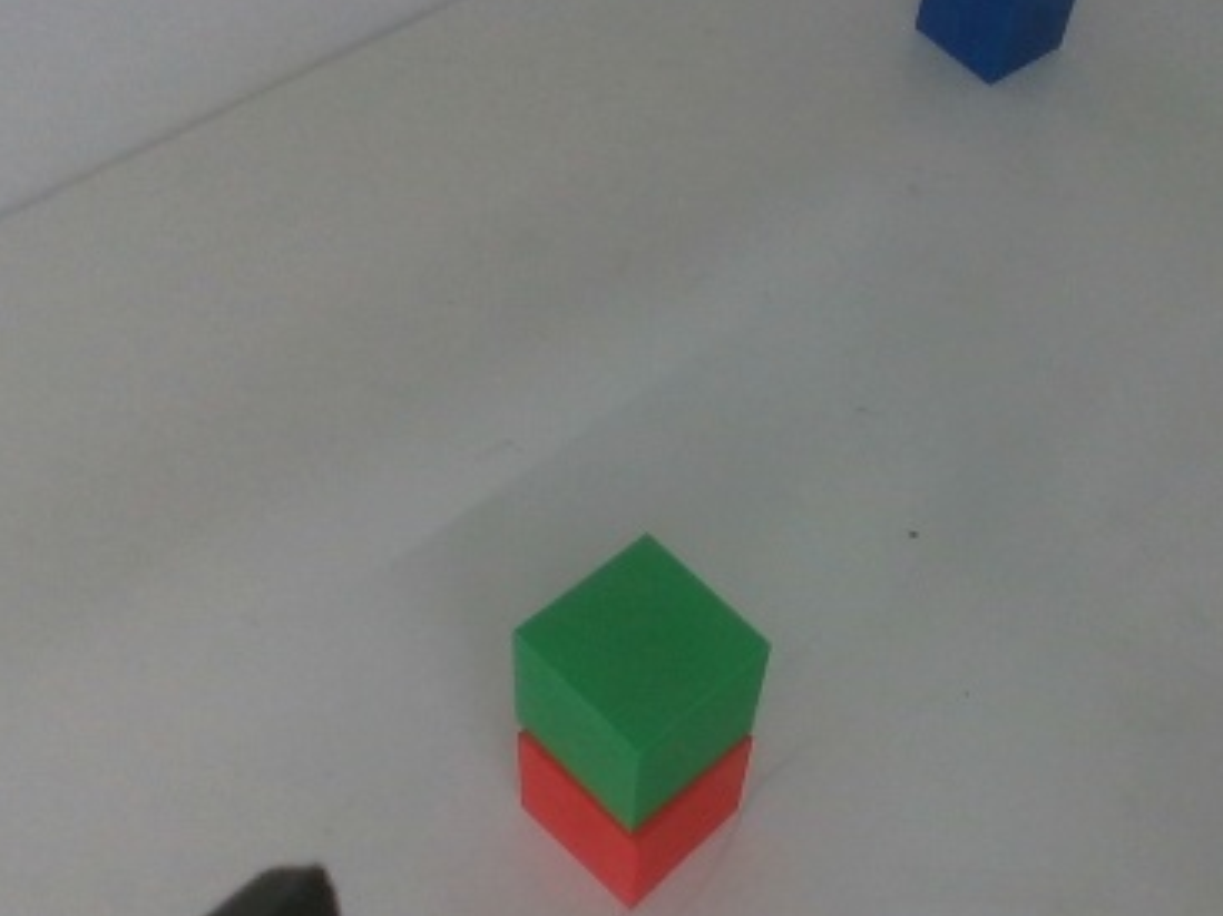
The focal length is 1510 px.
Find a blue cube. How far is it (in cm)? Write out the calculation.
Position in the image: (987, 35)
Opposite edges: (923, 33), (1064, 33)
Size in pixels = 1064 - 923 = 141 px
Physical size ≈ 6.7 cm
Depth = focal length × physical size / size in pixels = 1510 × 6.7 / 141 = 71.8 cm
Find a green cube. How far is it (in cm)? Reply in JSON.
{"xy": [639, 653], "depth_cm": 39.7}
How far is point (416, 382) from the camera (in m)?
0.607
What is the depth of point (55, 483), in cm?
57.0
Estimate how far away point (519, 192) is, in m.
0.670
